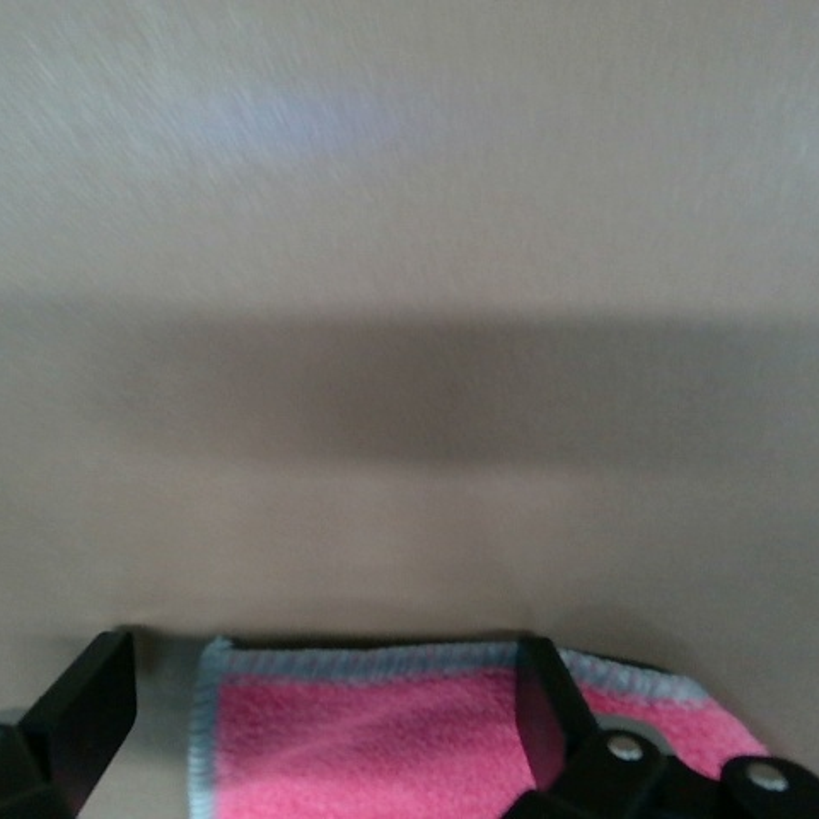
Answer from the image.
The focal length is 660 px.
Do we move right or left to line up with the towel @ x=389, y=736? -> right
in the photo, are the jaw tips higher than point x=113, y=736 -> yes
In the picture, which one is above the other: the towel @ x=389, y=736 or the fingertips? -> the fingertips
